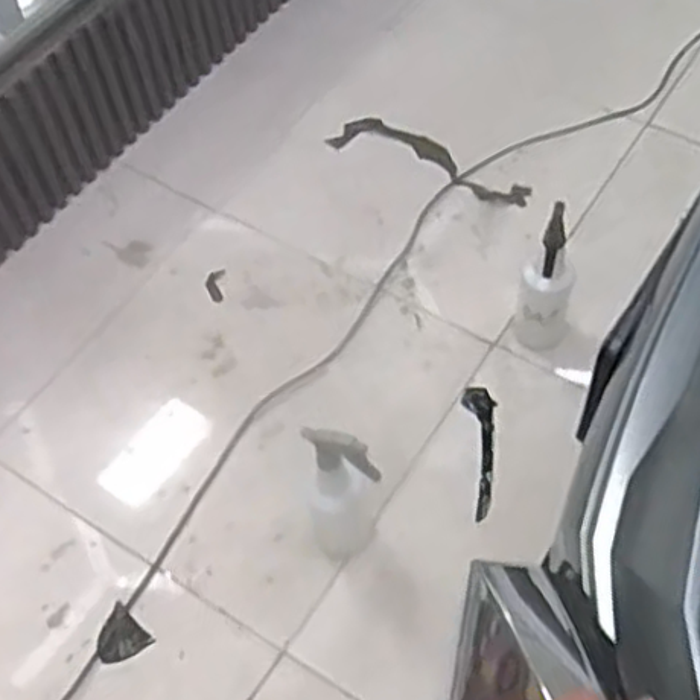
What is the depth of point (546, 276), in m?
1.439
